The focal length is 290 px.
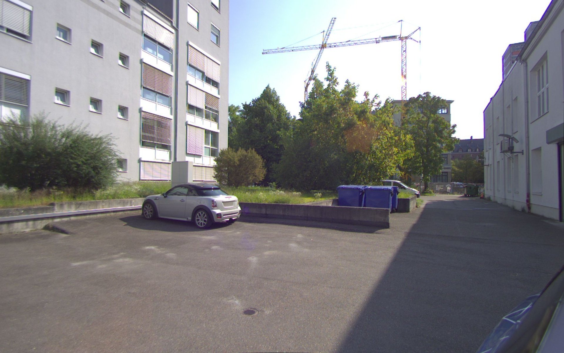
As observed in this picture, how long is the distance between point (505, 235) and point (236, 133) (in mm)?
33208

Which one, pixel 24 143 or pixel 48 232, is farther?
pixel 24 143

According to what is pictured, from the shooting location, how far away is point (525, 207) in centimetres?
1709

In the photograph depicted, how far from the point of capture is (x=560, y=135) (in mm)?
12006

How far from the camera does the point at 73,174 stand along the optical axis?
9.93 meters

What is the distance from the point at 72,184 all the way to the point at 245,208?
20.6ft

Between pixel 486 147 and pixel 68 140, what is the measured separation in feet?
115

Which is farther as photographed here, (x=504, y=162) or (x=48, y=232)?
(x=504, y=162)

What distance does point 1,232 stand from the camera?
25.5 feet

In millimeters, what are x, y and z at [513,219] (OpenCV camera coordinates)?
(10014, 1886, 12386)

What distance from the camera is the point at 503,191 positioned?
22.7m

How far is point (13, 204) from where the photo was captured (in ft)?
27.3

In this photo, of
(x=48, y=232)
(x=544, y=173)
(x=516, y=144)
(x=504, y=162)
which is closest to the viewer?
(x=48, y=232)

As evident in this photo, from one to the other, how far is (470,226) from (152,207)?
1117 centimetres

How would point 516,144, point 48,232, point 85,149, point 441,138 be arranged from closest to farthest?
point 48,232, point 85,149, point 516,144, point 441,138

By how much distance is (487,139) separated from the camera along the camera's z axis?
29.9m

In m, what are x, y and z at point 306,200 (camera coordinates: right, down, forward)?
(1.20, 1.12, 12.36)

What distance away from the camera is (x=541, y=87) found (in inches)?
613

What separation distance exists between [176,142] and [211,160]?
4.72 metres

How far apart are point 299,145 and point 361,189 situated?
6.54 metres

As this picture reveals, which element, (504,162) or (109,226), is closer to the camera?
(109,226)

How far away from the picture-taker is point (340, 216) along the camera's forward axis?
31.5 feet

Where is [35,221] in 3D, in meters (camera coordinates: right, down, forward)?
(-7.08, 1.35, 8.52)
